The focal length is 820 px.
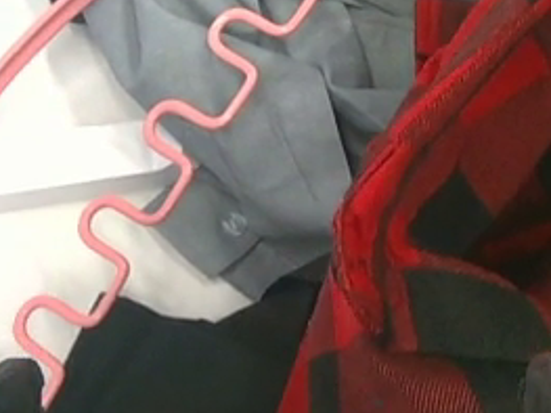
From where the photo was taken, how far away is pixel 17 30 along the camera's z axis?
445mm

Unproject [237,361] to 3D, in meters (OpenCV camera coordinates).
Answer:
(-0.015, 0.065, 0.341)

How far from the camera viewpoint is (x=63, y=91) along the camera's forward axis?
1.395ft

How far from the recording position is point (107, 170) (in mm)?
394

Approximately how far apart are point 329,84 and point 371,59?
32mm

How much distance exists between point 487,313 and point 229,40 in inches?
7.82

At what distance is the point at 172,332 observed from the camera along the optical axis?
1.162ft

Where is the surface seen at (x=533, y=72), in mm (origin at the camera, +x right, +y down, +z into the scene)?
(66, -34, 206)

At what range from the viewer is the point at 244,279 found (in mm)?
387

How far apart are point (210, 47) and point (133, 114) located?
0.088 meters

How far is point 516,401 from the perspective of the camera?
0.604 feet

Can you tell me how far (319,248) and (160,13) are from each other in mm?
126

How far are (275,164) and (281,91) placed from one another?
3.2 cm

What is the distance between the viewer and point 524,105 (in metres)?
0.210

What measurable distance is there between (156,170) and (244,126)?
62 mm

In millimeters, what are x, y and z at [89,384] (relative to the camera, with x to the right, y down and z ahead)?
(-79, 76, 348)

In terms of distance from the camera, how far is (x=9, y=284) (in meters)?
0.382

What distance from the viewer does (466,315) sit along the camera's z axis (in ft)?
0.640
